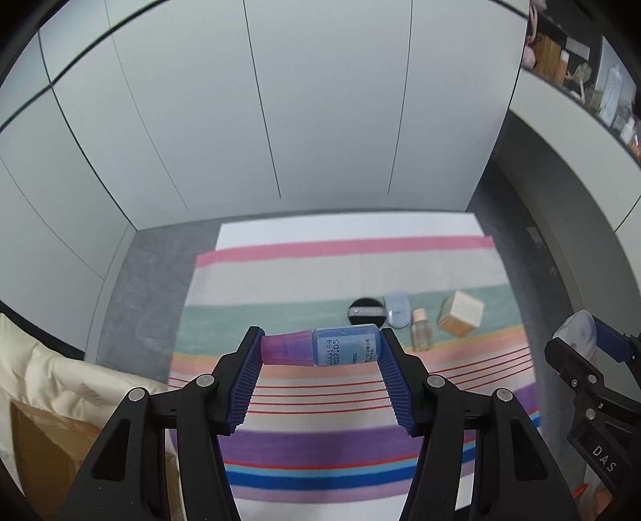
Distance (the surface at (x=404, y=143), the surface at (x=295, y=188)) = 47.0 cm
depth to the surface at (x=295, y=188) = 96.7 cm
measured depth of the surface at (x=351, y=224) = 44.5 cm
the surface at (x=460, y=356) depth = 30.8 cm
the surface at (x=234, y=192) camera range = 96.7 cm
